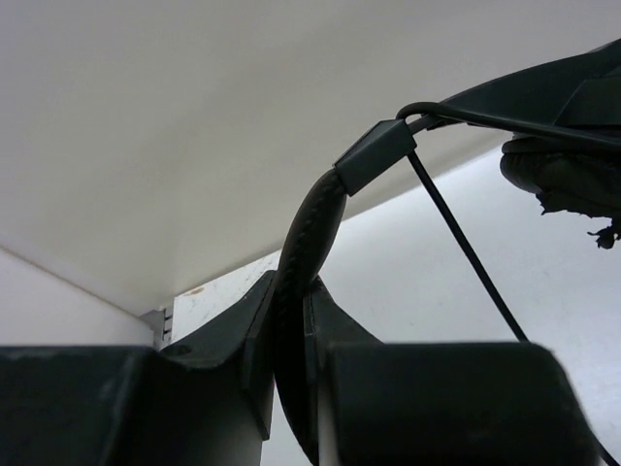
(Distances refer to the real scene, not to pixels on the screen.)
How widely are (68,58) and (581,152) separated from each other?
47.4cm

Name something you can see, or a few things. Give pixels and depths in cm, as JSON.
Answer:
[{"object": "padded headband", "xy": [312, 234], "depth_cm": 11.6}]

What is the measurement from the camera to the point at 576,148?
0.10 m

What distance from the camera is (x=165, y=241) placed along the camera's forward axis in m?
0.62

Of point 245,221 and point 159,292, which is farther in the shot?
point 159,292

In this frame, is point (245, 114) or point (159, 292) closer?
point (245, 114)

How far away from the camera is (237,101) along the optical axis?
465mm

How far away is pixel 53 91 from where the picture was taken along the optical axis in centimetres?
41.9

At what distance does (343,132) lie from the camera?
52.8 cm

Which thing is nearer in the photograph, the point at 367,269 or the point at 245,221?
the point at 367,269

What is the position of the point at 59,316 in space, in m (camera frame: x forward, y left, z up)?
(0.628, 0.424, -0.130)

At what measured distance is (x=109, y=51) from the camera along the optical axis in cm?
39.9

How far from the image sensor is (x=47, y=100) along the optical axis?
42.5 cm

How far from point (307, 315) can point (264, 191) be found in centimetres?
49.3

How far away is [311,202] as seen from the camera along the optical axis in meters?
0.12

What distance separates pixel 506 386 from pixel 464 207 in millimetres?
553

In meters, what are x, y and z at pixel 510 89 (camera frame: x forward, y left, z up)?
(0.105, -0.055, 0.042)

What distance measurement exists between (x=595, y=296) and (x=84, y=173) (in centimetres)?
63.9
